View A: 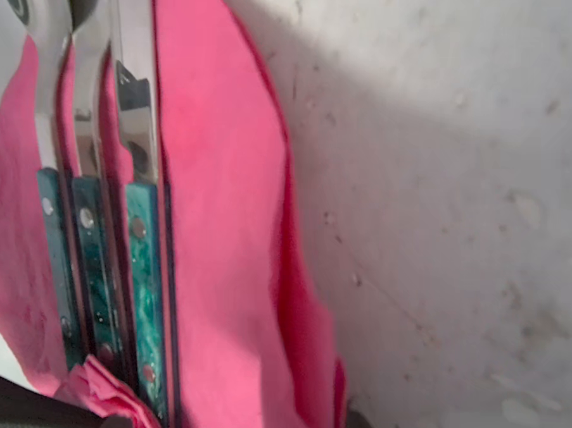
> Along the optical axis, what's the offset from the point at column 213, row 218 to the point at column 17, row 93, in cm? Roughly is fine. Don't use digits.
four centimetres
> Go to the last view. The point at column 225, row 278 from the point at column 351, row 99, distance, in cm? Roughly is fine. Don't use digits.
five centimetres
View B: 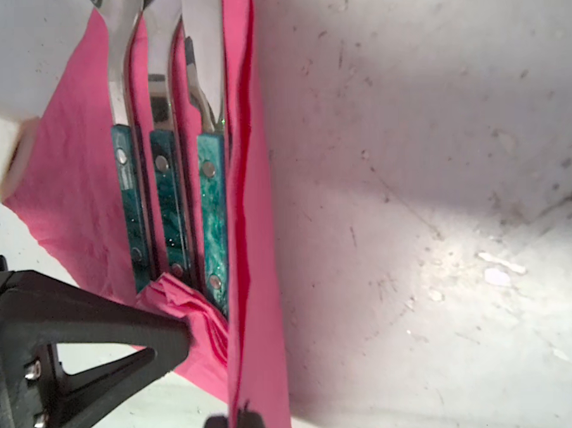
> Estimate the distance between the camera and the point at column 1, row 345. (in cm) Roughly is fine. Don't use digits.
fifteen centimetres
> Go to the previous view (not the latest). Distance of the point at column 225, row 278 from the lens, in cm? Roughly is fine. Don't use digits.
eleven centimetres
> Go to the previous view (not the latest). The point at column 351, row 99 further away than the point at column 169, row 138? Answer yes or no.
no
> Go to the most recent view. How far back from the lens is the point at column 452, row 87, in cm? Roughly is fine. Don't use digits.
twelve centimetres
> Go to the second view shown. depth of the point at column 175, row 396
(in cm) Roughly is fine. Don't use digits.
twenty-four centimetres
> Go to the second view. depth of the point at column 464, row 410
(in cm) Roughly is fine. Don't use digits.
fifteen centimetres
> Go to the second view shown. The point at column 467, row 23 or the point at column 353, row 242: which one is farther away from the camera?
the point at column 353, row 242
